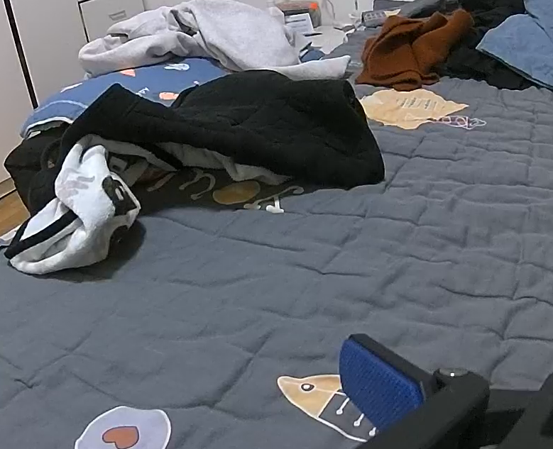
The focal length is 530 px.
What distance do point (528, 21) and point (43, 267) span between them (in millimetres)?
1014

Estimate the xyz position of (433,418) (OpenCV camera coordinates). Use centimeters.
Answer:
(2.6, 3.0, 7.8)

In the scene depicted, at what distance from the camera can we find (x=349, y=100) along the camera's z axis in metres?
0.629

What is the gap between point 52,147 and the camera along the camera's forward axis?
1.991 feet

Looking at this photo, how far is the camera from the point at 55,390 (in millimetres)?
384

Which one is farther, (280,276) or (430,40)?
(430,40)

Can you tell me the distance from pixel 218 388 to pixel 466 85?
0.807 m

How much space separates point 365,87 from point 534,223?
54.9 centimetres

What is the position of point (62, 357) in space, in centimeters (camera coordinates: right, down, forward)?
(-18.0, 11.6, 41.6)

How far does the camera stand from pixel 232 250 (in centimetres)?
54.0

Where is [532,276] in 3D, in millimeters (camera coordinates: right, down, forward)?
(247, 49, 460)

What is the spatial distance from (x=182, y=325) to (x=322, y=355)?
126mm

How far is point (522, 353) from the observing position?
1.247 feet

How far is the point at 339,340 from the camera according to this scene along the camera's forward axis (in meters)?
0.416

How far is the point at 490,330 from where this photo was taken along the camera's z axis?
40.8cm

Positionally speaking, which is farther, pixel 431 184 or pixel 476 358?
pixel 431 184

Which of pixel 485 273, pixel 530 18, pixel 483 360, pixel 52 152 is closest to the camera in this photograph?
pixel 483 360

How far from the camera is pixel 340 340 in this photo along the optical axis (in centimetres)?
41.5

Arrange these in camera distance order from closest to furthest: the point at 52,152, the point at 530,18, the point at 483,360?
1. the point at 483,360
2. the point at 52,152
3. the point at 530,18

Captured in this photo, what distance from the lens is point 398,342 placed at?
1.335 ft

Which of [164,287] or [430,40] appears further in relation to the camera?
[430,40]

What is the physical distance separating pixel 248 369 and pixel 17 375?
0.640ft

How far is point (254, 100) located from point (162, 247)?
0.245 metres
